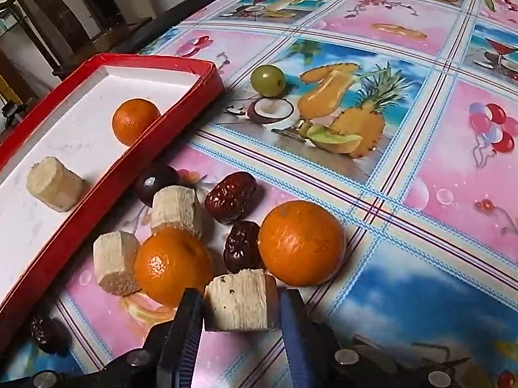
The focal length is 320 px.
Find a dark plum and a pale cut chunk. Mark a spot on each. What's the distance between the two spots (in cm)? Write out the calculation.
Dark plum: at (156, 182), depth ≈ 17.4 cm
Pale cut chunk: at (241, 304), depth ≈ 11.9 cm
Offset across the image ≈ 7.2 cm
Depth offset = 17.4 − 11.9 = 5.5 cm
Straight-line distance = √(offset across the image² + depth offset²) = √(7.2² + 5.5²) = 9.1 cm
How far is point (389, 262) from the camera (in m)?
0.134
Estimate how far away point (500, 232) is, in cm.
12.0
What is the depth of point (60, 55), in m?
1.369
